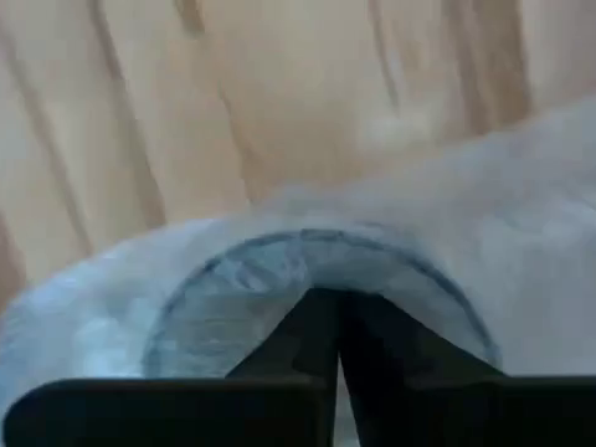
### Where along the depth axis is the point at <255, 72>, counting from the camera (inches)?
about 7.3 in

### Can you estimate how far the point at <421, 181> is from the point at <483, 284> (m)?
about 0.060 m

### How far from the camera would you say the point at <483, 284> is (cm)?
about 19.7 cm

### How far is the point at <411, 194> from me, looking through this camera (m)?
about 0.192 m

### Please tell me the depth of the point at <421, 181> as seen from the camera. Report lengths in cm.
about 19.0 cm

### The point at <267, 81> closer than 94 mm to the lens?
no

